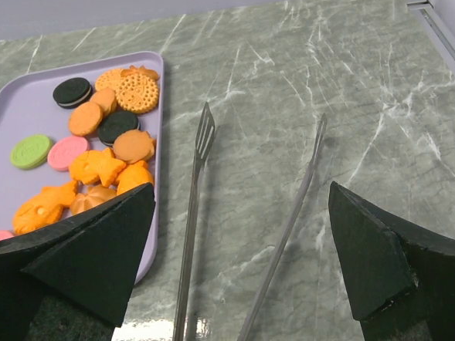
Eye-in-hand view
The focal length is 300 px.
* **lateral correction for the lavender tray @ (28, 111):** left
* **gripper advance to level with the lavender tray @ (28, 111):** 8in
